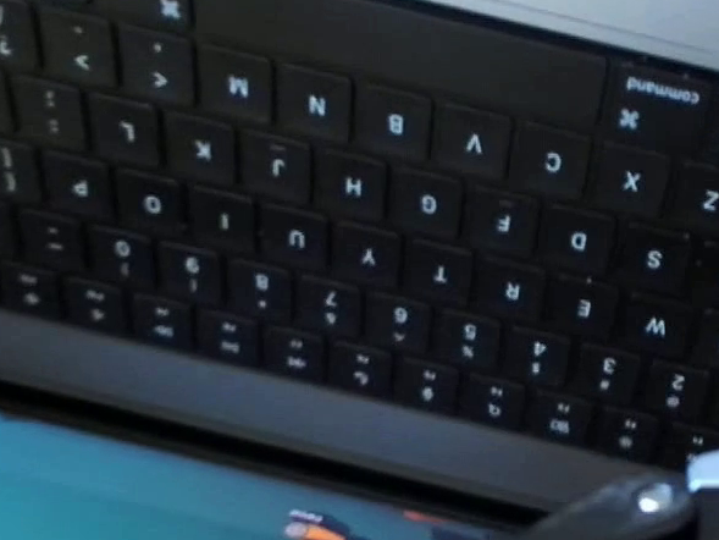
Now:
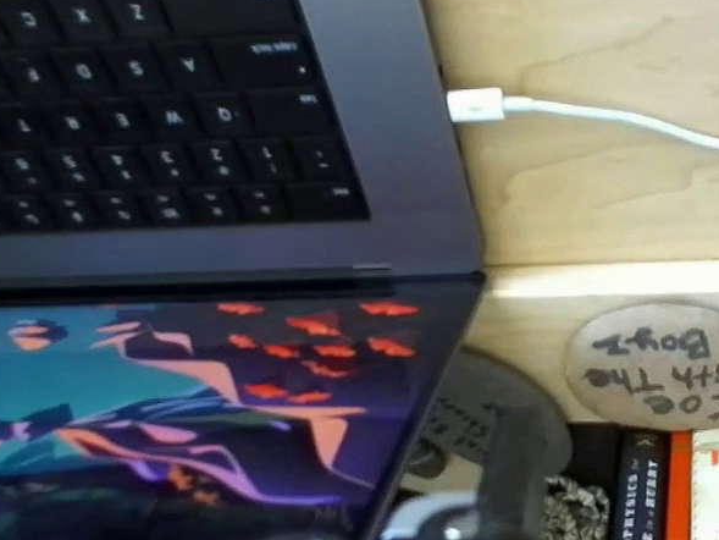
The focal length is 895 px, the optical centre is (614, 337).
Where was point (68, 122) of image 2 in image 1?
[507, 289]
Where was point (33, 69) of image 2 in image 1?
[510, 217]
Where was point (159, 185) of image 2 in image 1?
[571, 392]
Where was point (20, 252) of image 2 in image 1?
[312, 408]
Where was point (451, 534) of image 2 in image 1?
on the gripper
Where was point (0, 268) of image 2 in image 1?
[269, 418]
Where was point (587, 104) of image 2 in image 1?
out of view
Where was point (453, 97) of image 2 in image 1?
out of view
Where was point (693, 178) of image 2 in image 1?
out of view
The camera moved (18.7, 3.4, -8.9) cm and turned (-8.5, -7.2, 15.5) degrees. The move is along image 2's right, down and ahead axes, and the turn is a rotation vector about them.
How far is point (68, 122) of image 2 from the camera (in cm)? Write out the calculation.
Match in image 1: (507, 289)
Lens distortion: small
Without the rotation = (507, 289) rotated by (8.5, 7.2, -15.5) degrees = (591, 172)
Parallax in x = 591 − 68 = 523 px
Pixels from centre = 591 − 614 = -23 px
Depth = (focal length × move right − pixels from centre × move ahead) ÷ parallax = (895 × 18.7 − (-23) × (-8.9)) ÷ 523 = (16736.5 − 204.7) ÷ 523 = 16531.8 ÷ 523 = 31.6 cm
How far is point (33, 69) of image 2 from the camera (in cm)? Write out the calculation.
Match in image 1: (510, 217)
Lens distortion: small
Without the rotation = (510, 217) rotated by (8.5, 7.2, -15.5) degrees = (573, 99)
Parallax in x = 573 − 33 = 540 px
Pixels from centre = 573 − 614 = -41 px
Depth = (focal length × move right − pixels from centre × move ahead) ÷ parallax = (895 × 18.7 − (-41) × (-8.9)) ÷ 540 = (16736.5 − 364.9) ÷ 540 = 16371.6 ÷ 540 = 30.3 cm
